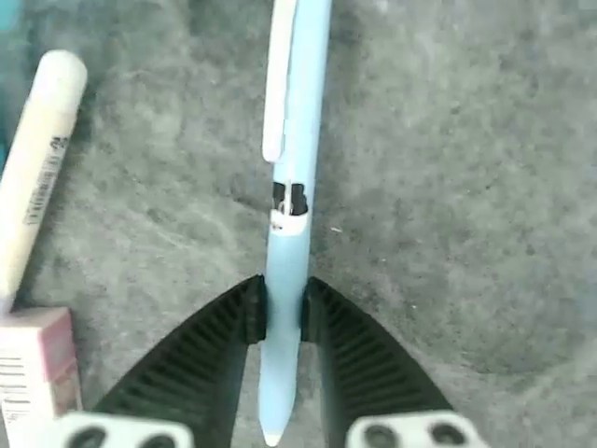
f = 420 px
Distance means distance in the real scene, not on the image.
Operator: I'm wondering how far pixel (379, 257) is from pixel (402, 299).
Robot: Around 0.016 m, point to point.
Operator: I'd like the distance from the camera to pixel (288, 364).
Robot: It's roughly 0.126 m from the lens.
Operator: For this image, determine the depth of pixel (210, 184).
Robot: The camera is 0.125 m from pixel (210, 184).
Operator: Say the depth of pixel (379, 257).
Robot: The camera is 0.130 m from pixel (379, 257).
